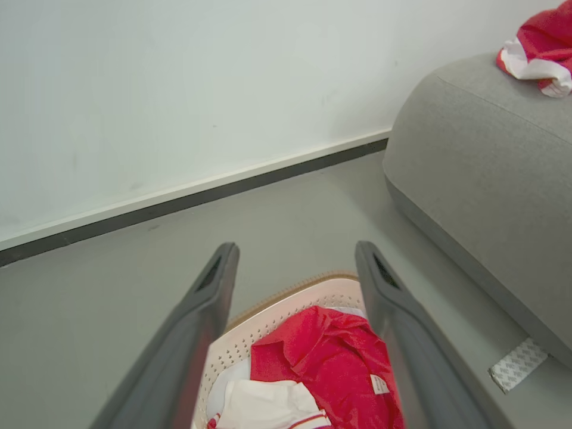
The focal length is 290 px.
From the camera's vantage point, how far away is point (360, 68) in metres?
0.709

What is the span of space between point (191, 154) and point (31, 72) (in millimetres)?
296

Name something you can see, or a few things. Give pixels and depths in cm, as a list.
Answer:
- patterned tape strip [519,363]: 46.9 cm
- basket [272,316]: 40.8 cm

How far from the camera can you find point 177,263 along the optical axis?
62.5cm

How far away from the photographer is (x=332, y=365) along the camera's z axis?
15.97 inches

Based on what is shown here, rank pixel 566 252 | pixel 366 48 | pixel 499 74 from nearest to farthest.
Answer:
pixel 566 252 → pixel 499 74 → pixel 366 48

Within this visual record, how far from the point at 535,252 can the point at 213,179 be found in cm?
63.6

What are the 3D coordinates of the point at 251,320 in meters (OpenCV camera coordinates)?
(-0.046, 0.143, 0.387)

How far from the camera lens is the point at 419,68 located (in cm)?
78.5

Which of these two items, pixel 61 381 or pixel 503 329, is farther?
pixel 503 329

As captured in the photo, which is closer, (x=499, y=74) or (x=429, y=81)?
(x=499, y=74)

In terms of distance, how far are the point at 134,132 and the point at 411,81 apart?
0.705 m

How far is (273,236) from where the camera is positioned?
678 mm

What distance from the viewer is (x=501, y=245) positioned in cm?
43.7

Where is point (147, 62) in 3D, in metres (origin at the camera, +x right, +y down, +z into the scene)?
(-0.243, -0.268, 0.518)

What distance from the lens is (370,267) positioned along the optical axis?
0.090 m

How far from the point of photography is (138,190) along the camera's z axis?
659 millimetres

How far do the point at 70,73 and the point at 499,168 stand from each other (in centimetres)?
68.9
